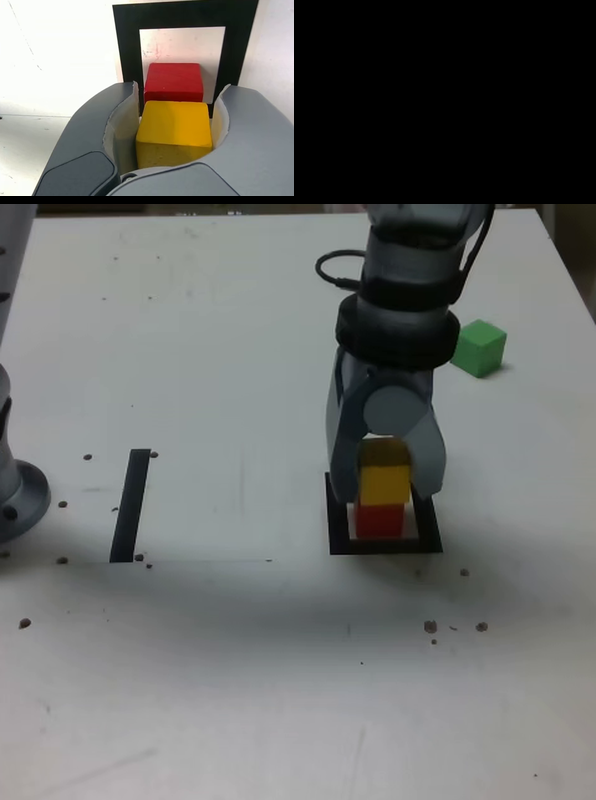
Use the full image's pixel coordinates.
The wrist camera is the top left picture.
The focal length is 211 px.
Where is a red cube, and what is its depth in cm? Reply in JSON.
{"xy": [174, 82], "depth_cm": 14.9}
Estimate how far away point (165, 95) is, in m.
0.144
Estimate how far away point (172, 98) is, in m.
0.143
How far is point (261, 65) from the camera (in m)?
0.161
